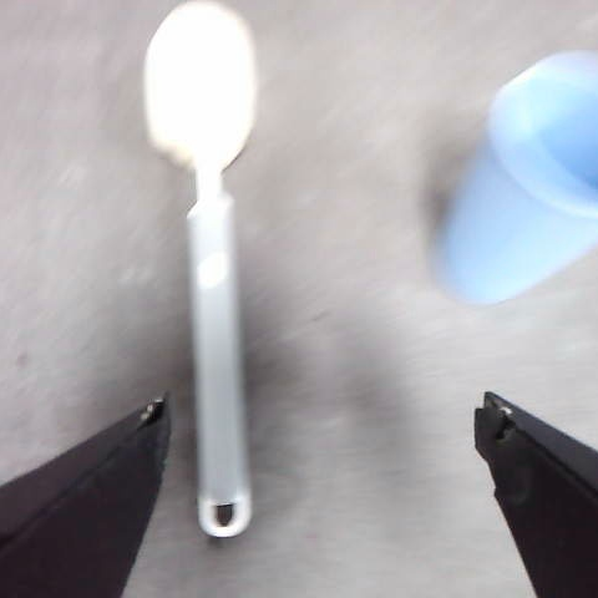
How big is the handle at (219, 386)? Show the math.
Actual span ≈ 17.9 cm
Endpoints: (212, 196), (225, 536)
Apparent span = sqrt((225 - 212)^2 + (536 - 196)^2) = 340 px
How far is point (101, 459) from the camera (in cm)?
9.8
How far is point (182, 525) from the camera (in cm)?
24.3
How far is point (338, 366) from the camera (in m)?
0.290
